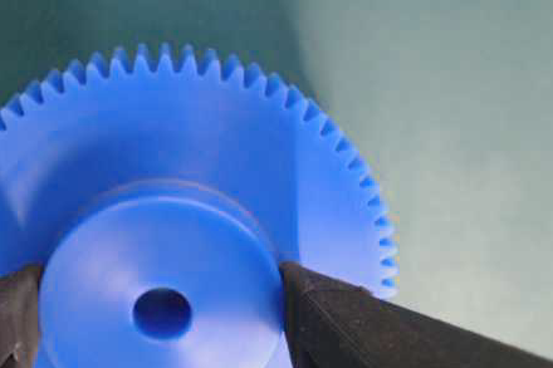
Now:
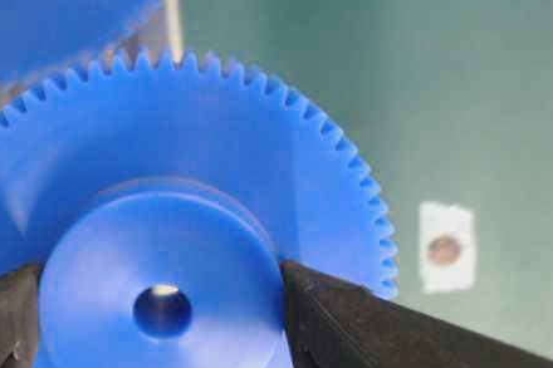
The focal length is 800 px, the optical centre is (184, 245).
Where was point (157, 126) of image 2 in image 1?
moved
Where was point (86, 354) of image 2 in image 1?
moved
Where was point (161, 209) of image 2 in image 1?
moved
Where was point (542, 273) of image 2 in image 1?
hidden
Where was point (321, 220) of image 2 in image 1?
moved
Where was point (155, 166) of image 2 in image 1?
moved
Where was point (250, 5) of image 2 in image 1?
out of view
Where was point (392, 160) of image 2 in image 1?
hidden
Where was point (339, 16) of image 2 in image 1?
out of view
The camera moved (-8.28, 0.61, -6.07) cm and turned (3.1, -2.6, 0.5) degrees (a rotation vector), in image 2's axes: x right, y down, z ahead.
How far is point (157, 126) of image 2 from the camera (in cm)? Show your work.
Same point in image 1: it moved, so can't triangulate
Depth ~ 15.9 cm
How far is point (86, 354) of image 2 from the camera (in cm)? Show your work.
Same point in image 1: it moved, so can't triangulate
Depth ~ 15.9 cm
